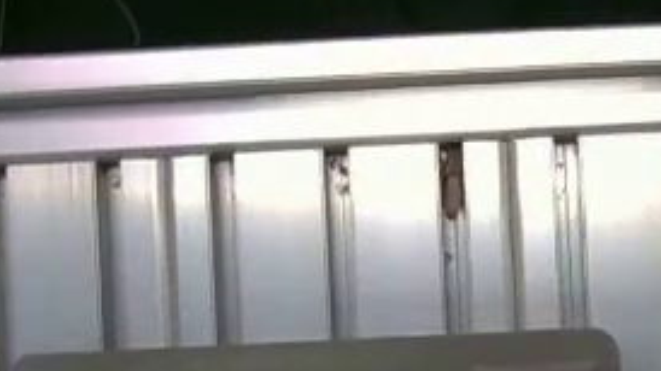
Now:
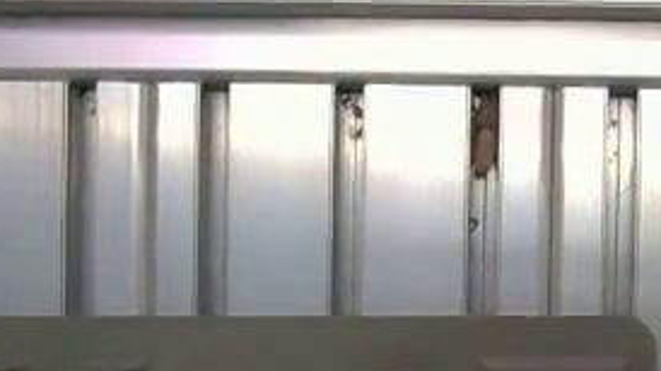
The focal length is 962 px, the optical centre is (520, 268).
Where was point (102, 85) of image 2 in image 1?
[125, 162]
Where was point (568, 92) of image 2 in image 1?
[519, 143]
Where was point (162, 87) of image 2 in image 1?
[176, 161]
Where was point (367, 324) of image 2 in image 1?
[368, 344]
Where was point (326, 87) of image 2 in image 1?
[316, 152]
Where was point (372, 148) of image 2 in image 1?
[358, 200]
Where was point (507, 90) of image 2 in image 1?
[468, 144]
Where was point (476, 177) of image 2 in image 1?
[447, 218]
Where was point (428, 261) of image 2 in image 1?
[411, 292]
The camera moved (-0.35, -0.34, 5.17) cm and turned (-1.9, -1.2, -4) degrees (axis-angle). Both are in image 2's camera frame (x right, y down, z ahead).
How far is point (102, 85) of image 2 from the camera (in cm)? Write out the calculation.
Same point in image 1: (125, 162)
Lens distortion: small
Without the rotation = (125, 162) rotated by (1.9, 1.2, 4) degrees = (156, 104)
Parallax in x = 156 − 102 = 54 px
Pixels from centre = 156 − 520 = -364 px
Depth = (focal length × move right − pixels from centre × move ahead) ÷ parallax = (962 × (-0.35) − (-364) × 5.17) ÷ 54 = (-336.7 − (-1881.88)) ÷ 54 = 1545.18 ÷ 54 = 28.6 cm
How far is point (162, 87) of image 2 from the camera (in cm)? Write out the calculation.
Same point in image 1: (176, 161)
Lens distortion: small
Without the rotation = (176, 161) rotated by (1.9, 1.2, 4) degrees = (206, 106)
Parallax in x = 206 − 162 = 44 px
Pixels from centre = 206 − 520 = -314 px
Depth = (focal length × move right − pixels from centre × move ahead) ÷ parallax = (962 × (-0.35) − (-314) × 5.17) ÷ 44 = (-336.7 − (-1623.38)) ÷ 44 = 1286.68 ÷ 44 = 29.2 cm
